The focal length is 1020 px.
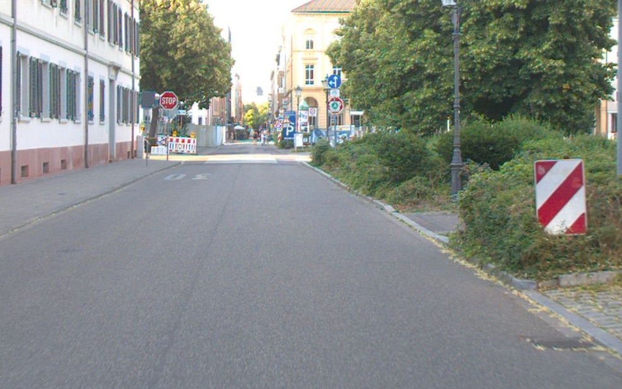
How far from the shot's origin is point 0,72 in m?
24.6

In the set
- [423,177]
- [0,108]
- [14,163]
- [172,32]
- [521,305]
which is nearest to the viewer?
[521,305]

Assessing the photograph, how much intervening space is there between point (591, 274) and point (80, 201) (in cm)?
1474

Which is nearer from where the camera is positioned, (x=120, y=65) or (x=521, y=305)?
(x=521, y=305)

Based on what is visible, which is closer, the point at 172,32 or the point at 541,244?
the point at 541,244

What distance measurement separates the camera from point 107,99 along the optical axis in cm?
4314

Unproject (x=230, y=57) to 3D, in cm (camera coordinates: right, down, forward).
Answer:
(-564, -908, 7076)

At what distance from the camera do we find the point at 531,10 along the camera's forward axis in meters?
41.1

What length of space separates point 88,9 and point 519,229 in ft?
102

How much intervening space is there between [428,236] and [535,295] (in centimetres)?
537

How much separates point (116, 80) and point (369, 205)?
26.5m

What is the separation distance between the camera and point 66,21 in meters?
33.9

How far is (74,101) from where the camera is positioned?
115 ft

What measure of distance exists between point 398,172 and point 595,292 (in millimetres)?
12226

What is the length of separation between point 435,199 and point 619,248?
9.75 meters

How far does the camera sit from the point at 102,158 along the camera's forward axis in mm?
41868

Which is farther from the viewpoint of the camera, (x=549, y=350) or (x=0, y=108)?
(x=0, y=108)

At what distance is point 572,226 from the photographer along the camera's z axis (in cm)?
1078

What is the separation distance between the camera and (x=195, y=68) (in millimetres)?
69359

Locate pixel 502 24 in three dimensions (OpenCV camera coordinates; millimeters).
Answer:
(7706, -6529, 41045)

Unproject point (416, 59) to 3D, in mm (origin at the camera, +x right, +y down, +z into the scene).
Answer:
(4287, -5219, 41211)

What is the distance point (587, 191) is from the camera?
10.8 metres

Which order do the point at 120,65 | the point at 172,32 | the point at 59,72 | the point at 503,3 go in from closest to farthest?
the point at 59,72, the point at 503,3, the point at 120,65, the point at 172,32
